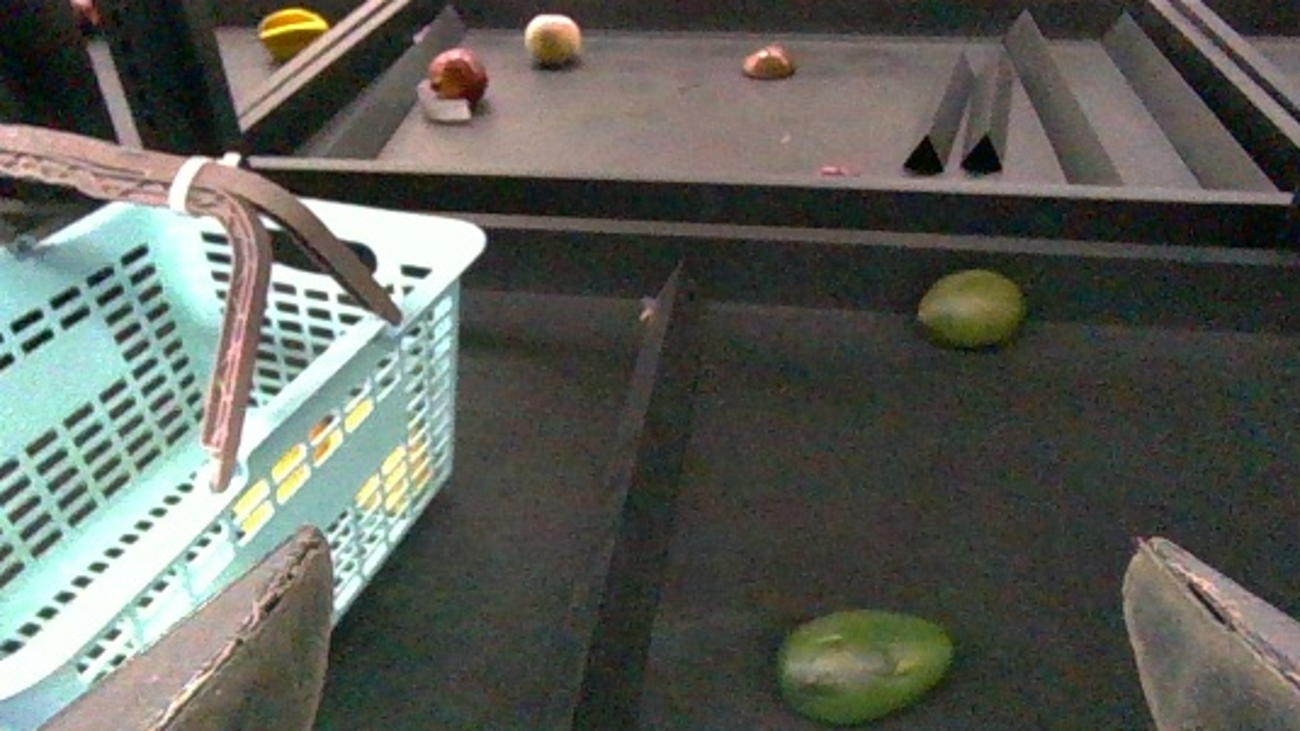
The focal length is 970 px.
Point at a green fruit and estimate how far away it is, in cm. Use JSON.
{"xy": [851, 666], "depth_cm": 53.0}
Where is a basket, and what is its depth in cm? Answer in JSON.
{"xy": [52, 520], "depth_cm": 62.1}
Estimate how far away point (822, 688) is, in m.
0.522
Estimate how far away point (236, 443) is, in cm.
40.1
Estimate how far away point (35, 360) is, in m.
0.599
